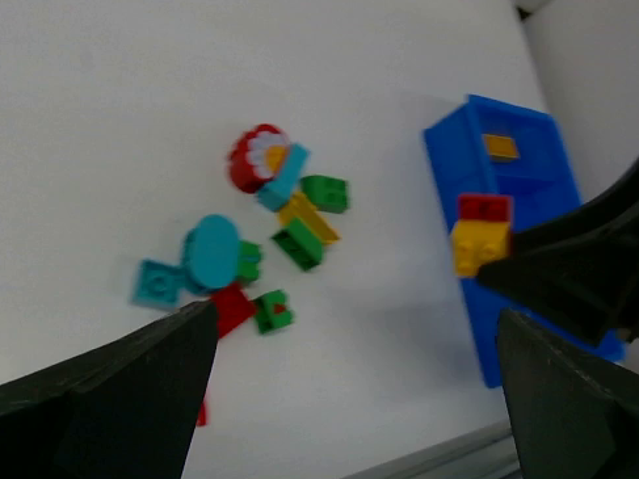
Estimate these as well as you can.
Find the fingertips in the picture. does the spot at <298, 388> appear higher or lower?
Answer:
In the picture, the spot at <298, 388> appears lower than the fingertips.
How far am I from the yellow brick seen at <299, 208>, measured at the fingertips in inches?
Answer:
I estimate 13.5 inches.
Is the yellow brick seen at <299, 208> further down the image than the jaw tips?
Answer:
No.
